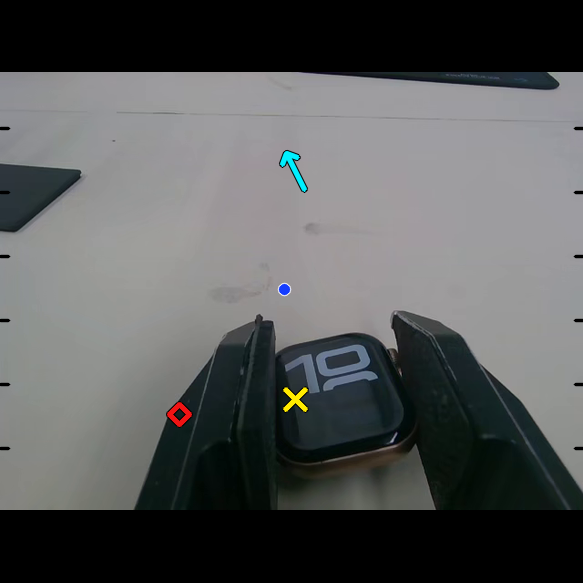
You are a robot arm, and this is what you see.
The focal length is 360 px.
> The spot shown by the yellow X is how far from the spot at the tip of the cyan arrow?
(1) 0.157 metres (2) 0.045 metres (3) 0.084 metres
(1)
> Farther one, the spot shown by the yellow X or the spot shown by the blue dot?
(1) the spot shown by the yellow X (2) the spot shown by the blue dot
(2)
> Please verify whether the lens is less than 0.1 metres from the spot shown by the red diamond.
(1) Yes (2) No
(1)
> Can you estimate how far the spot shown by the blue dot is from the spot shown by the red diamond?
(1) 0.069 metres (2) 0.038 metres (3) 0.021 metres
(1)
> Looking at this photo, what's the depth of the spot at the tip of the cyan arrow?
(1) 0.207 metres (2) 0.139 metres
(1)
